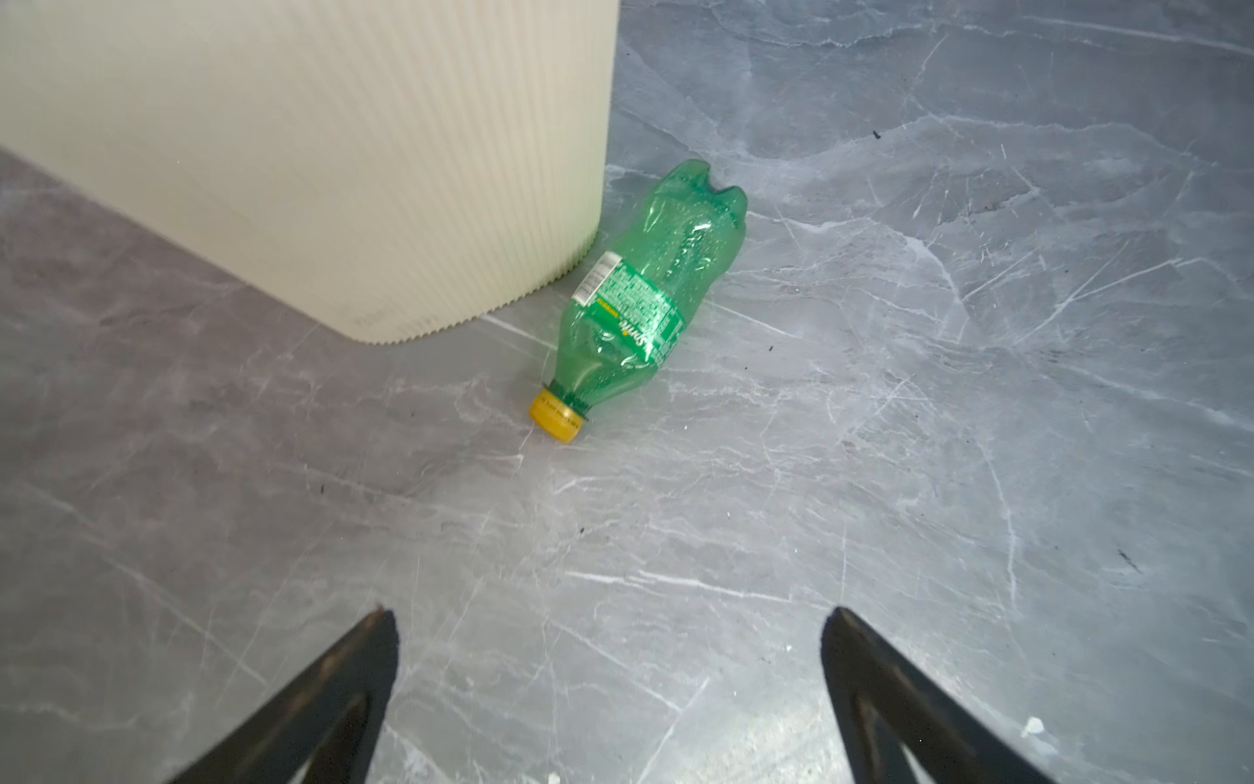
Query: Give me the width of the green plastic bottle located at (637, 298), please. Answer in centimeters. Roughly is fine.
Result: 6
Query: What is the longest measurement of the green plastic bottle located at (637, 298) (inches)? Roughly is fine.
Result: 6
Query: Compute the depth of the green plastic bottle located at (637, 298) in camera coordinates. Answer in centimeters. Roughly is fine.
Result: 22
